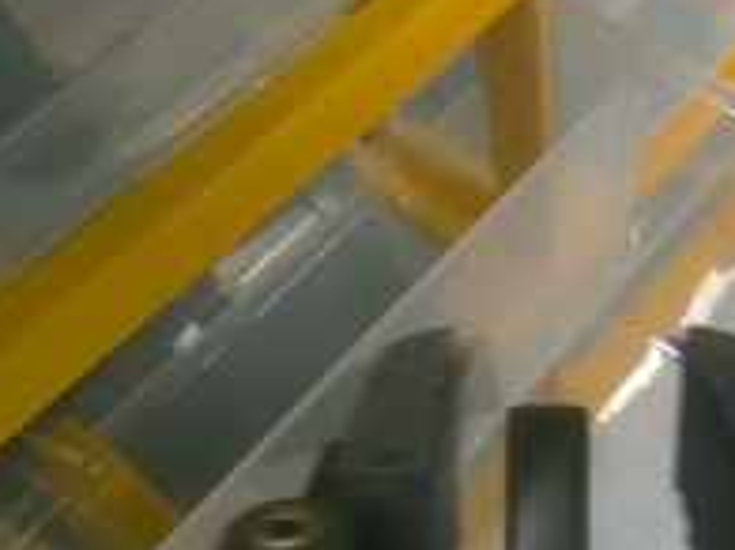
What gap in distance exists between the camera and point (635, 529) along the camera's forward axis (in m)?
0.274

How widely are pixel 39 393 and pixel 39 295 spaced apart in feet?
0.040

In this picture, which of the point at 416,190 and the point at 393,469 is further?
the point at 416,190

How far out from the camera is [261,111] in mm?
114

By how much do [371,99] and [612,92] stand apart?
0.039 m

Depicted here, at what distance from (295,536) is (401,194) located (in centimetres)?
15.6

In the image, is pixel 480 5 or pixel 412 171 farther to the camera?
pixel 412 171

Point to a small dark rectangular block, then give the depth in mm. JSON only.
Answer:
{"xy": [548, 548], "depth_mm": 154}

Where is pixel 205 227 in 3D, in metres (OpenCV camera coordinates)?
(-0.021, -0.006, 0.112)

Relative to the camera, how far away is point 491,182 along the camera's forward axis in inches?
7.92

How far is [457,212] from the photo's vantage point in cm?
21.1

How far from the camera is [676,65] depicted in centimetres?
12.8

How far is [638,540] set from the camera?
272mm

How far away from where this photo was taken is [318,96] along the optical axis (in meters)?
0.115

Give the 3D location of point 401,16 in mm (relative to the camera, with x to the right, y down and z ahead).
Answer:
(5, -36, 119)

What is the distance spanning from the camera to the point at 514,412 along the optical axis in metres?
0.170

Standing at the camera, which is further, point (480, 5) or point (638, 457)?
point (638, 457)
